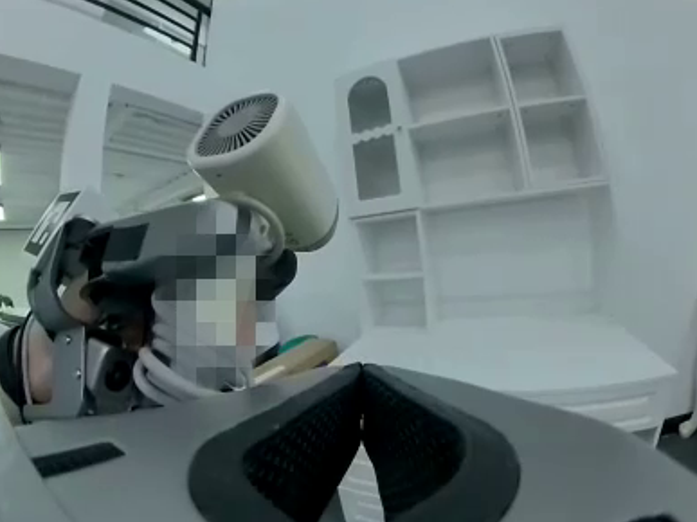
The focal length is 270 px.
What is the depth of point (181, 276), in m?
0.110
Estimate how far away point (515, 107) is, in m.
0.866
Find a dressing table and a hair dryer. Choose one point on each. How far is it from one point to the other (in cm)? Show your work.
Dressing table: at (510, 359), depth ≈ 75.3 cm
Hair dryer: at (262, 168), depth ≈ 14.2 cm
Offset across the image ≈ 66.4 cm
Depth offset = 75.3 - 14.2 = 61.1 cm
Straight-line distance = √(offset across the image² + depth offset²) = √(66.4² + 61.1²) = 90.2 cm
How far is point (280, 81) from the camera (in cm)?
158.9
